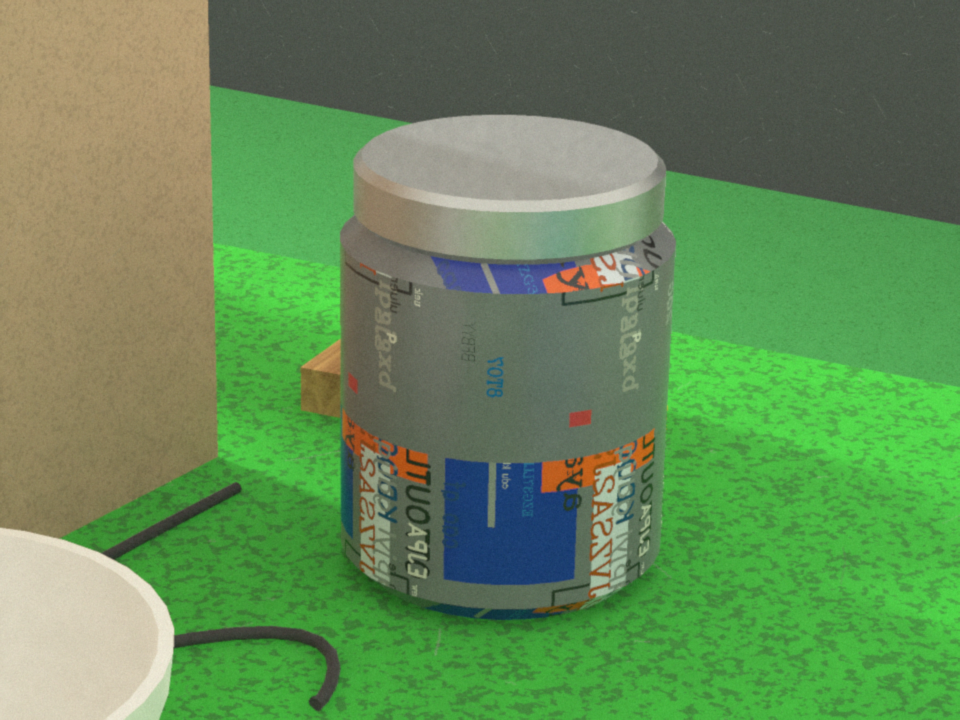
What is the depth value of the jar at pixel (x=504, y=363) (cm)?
54.0

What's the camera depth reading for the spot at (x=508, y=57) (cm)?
404.4

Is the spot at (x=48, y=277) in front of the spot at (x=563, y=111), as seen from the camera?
yes

